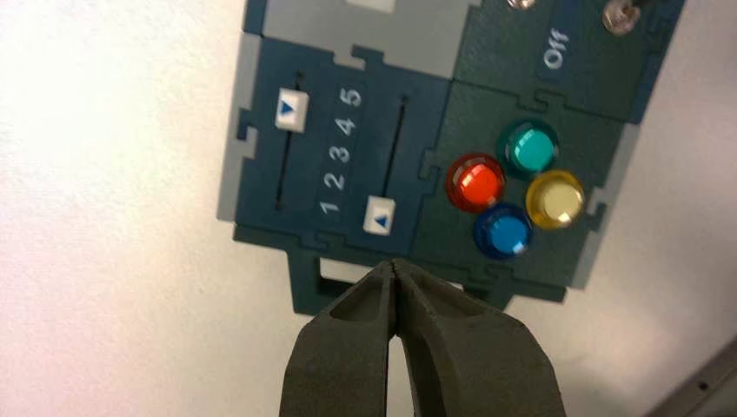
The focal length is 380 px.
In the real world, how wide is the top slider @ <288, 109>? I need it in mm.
approximately 14 mm
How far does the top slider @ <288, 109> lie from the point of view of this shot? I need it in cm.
approximately 18.1 cm
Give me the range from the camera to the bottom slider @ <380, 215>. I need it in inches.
approximately 7.7 in
